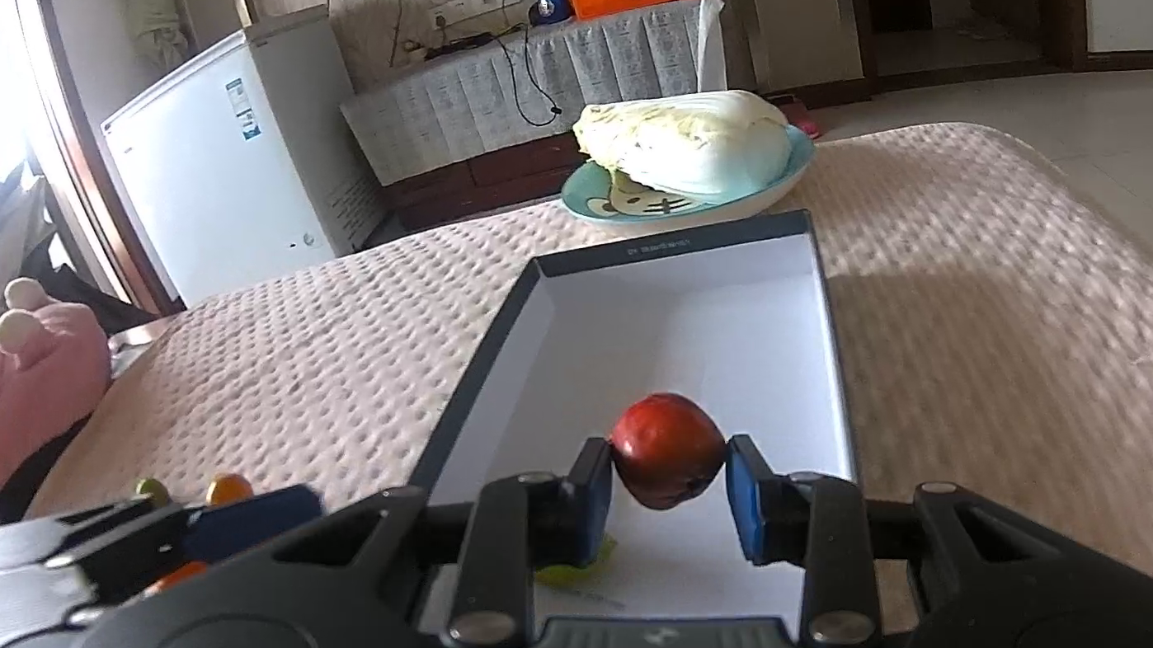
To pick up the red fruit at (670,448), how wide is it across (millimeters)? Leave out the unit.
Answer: 26
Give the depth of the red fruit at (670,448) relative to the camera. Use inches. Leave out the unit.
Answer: 5.4
